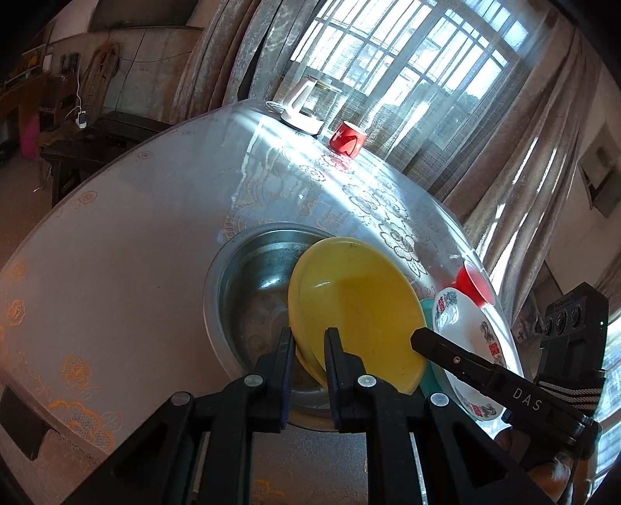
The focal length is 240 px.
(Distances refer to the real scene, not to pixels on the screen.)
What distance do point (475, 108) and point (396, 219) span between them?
102.2cm

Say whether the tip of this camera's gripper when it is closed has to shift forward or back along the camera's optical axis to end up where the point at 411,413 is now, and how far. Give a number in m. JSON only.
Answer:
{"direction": "back", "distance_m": 0.067}

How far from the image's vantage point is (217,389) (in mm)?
150

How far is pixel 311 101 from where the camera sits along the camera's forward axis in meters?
0.865

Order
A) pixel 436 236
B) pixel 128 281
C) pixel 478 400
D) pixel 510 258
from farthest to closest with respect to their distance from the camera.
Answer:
pixel 510 258 → pixel 436 236 → pixel 478 400 → pixel 128 281

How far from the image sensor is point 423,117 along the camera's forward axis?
2.925 ft

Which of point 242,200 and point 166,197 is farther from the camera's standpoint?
point 242,200

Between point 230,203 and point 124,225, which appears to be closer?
point 124,225

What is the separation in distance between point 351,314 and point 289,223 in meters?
0.099

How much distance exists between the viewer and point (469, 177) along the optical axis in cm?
90.5

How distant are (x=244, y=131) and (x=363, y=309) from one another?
0.465 m

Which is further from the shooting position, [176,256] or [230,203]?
[230,203]

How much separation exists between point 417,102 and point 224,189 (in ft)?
3.619

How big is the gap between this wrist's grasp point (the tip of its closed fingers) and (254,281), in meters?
0.091

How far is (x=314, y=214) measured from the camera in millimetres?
348

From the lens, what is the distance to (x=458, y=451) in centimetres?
4.1

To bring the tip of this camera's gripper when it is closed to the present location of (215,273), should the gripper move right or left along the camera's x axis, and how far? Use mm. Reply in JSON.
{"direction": "left", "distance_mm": 61}

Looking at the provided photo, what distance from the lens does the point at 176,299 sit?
0.176 meters

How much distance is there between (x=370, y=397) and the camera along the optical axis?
69 mm

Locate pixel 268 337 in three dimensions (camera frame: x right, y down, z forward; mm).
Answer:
(-35, 56, 195)

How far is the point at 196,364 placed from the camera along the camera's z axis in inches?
6.04

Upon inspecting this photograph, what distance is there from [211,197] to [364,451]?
32.1cm

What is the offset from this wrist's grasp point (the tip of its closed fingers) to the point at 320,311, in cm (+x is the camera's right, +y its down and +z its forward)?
(0.8, -0.8, 2.9)

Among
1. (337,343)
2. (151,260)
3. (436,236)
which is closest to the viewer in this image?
(337,343)

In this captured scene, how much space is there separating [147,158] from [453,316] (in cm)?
50.2

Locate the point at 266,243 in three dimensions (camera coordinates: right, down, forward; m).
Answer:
(-0.036, -0.024, 0.198)

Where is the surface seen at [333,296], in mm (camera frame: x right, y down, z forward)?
(17, 18, 168)
